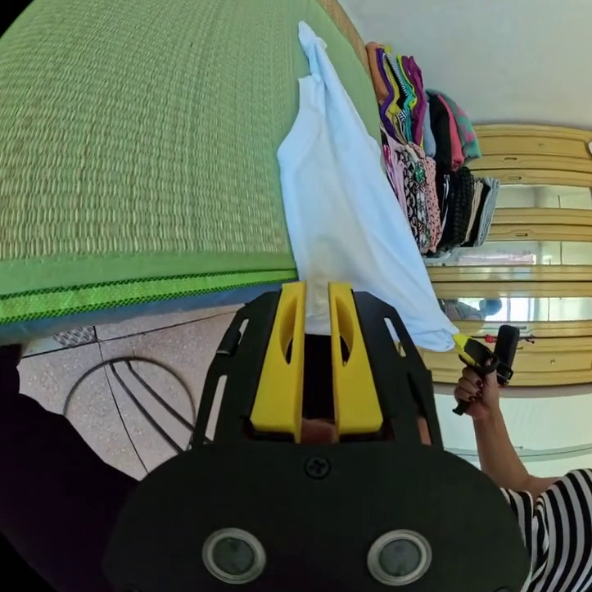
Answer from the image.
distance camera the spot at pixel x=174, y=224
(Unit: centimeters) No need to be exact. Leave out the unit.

14

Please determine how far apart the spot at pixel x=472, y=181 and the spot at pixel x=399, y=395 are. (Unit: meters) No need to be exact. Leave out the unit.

1.39

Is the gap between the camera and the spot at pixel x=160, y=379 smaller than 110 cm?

yes

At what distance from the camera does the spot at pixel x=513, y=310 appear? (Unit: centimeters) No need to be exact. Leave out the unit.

115

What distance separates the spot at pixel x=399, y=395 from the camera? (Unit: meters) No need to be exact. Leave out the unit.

0.07

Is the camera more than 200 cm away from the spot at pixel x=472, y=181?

no

